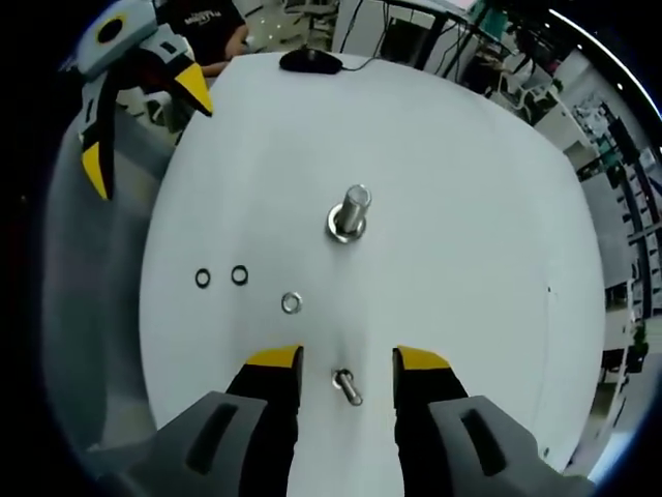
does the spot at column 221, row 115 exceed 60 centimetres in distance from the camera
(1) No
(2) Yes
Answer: (1)
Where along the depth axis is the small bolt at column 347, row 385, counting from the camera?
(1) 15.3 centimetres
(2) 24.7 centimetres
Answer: (1)
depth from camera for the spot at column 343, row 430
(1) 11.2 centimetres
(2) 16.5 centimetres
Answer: (2)
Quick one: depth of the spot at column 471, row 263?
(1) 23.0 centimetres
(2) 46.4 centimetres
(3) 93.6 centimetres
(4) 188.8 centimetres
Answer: (1)
